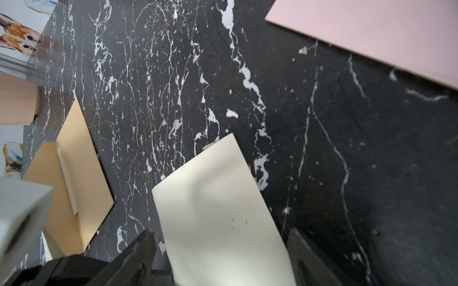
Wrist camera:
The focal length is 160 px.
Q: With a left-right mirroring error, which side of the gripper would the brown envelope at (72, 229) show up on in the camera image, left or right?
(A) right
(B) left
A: (A)
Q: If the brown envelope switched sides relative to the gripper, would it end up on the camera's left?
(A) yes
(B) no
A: (B)
